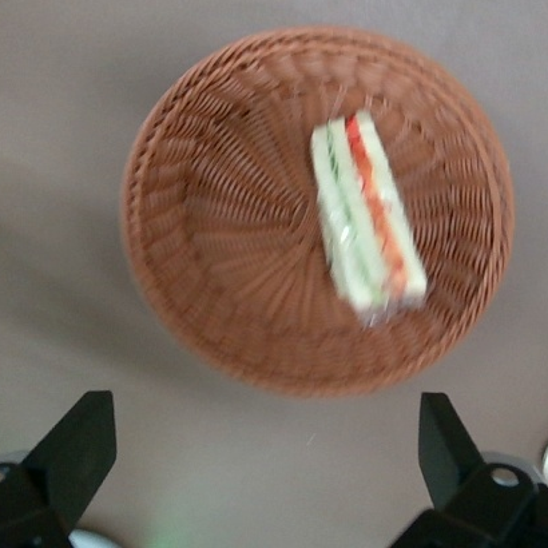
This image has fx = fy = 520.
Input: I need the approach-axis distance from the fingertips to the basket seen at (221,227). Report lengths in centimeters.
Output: Around 28.2 cm to go.
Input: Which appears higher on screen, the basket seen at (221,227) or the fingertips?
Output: The basket seen at (221,227) is higher in the 2D image.
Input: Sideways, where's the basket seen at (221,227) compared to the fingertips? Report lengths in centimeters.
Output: About 6.1 cm to the left.
